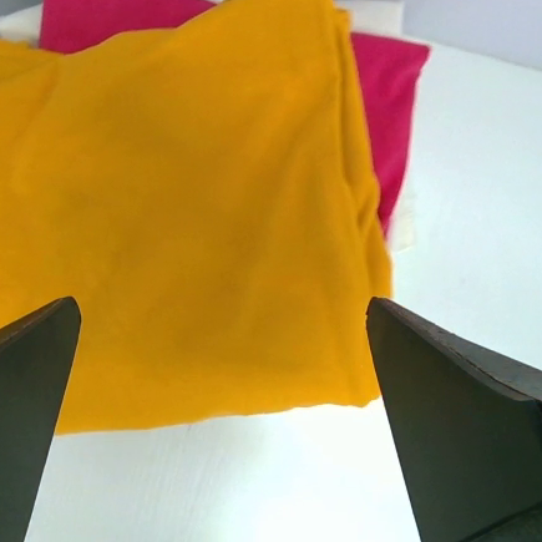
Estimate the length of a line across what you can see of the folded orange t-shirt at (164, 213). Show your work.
Physical size ≈ 20.2 cm
Endpoints: (133, 33), (200, 418)
Size in the image = √((200 − 133)² + (418 − 33)²) = 391 px
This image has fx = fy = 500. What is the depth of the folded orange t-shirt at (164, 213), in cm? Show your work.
Distance = focal length × physical size / size in the image = 500 × 20.2 / 391 = 25.8 cm
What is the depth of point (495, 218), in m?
0.313
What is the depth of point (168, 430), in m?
0.326
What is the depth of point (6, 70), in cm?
25.9
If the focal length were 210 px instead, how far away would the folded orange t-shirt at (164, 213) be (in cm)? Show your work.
Distance = focal length × physical size / size in the image = 210 × 20.2 / 391 = 10.8 cm
